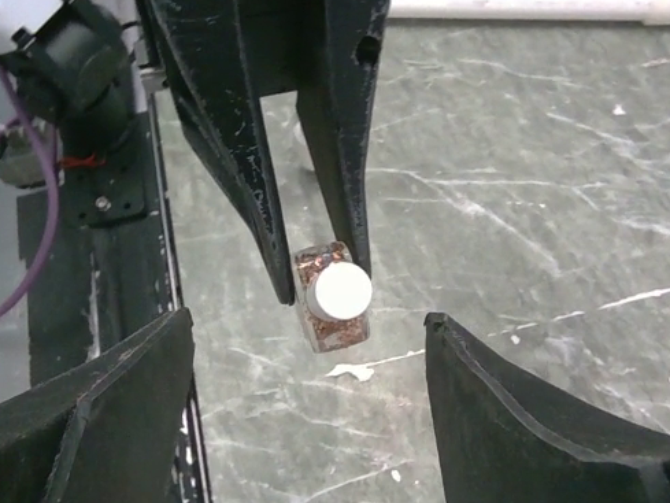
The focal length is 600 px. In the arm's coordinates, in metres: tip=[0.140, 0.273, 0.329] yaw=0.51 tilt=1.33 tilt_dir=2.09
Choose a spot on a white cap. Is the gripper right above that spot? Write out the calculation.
White cap: at (339, 298)
Going straight down, the gripper lands at: (332, 467)
Offset right in the image ≈ 0.008 m
Offset up in the image ≈ 0.010 m
Image right, in the arm's axes = (cos(yaw), sin(yaw)) = (cos(0.51), sin(0.51)) = (0.873, 0.488)
Image up, in the arm's axes = (-sin(yaw), cos(yaw)) = (-0.488, 0.873)
Move = offset right * image right + offset up * image up = 0.008 * (0.873, 0.488) + 0.010 * (-0.488, 0.873) = (0.002, 0.013) m
New position = tip + move = (0.140, 0.273) + (0.002, 0.013) = (0.142, 0.286) m
Length of the move = sqrt(0.002^2 + 0.013^2) = 0.013 m
Lined up (within 0.02 m)? 0.013 < 0.02, so yes
